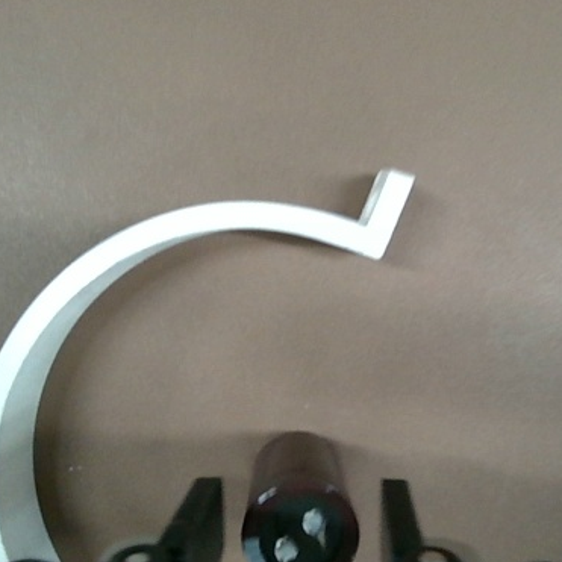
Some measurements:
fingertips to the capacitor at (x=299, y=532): 1 in
